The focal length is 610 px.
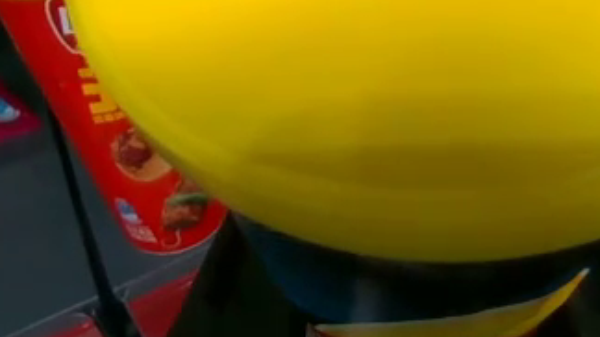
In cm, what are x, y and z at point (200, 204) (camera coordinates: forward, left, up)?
(33.2, 5.2, -1.9)

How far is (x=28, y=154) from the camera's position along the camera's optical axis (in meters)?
0.438

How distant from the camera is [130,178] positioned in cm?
30.7

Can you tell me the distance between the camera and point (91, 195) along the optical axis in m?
0.401

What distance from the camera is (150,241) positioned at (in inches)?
13.58

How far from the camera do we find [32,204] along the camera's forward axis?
40.5 centimetres

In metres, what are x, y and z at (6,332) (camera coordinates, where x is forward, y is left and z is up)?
(0.340, 0.156, -0.088)

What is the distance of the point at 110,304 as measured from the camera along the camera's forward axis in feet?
1.132

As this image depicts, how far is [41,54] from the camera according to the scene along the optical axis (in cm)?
25.2

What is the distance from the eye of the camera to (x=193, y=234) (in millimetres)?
344

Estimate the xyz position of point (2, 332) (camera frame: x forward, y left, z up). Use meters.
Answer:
(0.341, 0.158, -0.088)

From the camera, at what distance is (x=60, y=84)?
0.263 m
